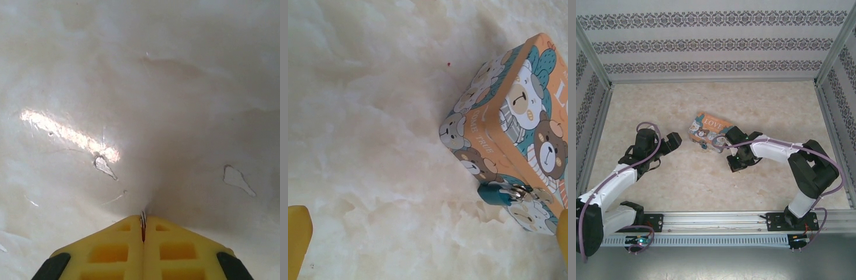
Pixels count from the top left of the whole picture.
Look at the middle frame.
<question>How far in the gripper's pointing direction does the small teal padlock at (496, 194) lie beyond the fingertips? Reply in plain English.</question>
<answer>About 11.5 cm along the axis.</answer>
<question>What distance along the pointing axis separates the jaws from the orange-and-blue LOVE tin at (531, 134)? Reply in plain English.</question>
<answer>About 10.3 cm along the axis.</answer>
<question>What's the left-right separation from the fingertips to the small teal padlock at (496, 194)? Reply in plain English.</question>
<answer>Maybe 5.9 cm to the right.</answer>
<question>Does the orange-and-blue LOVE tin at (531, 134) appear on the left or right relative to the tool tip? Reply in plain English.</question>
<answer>I'm going with right.</answer>
